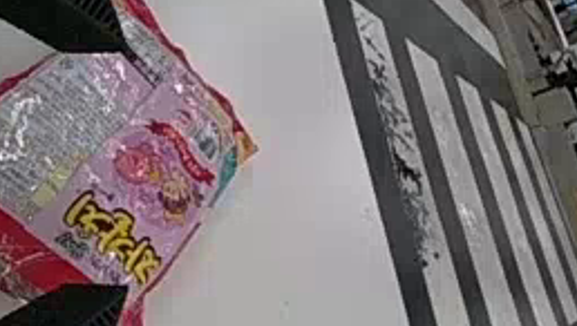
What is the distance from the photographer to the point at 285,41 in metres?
0.624

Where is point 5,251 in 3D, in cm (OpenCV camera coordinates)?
(-14.7, 4.6, 25.2)

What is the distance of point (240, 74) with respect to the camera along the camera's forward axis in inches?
20.79

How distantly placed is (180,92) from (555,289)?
15.618ft

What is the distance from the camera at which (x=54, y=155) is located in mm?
283

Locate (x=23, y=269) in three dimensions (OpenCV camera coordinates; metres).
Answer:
(-0.140, 0.056, 0.257)

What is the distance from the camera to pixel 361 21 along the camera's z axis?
293.4 cm

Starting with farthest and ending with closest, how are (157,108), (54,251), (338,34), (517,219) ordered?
(517,219) > (338,34) > (157,108) > (54,251)

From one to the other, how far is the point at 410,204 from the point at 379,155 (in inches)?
13.12

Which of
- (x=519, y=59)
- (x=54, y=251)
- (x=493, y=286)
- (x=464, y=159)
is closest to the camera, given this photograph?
(x=54, y=251)

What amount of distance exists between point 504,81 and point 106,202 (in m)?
6.208

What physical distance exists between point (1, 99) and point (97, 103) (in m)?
0.055

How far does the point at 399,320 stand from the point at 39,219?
456 mm

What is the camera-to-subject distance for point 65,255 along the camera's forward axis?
10.61 inches

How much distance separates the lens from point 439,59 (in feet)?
13.075

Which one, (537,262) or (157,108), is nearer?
(157,108)

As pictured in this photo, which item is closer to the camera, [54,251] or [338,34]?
[54,251]

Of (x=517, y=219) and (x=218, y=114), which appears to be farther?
(x=517, y=219)

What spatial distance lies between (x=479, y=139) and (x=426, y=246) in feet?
6.103

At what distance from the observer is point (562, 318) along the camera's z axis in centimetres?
410.4

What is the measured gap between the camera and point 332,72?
2.270 ft

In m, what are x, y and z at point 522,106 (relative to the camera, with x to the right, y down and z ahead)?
(2.925, -0.715, 6.019)

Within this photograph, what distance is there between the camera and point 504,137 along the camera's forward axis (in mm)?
4759
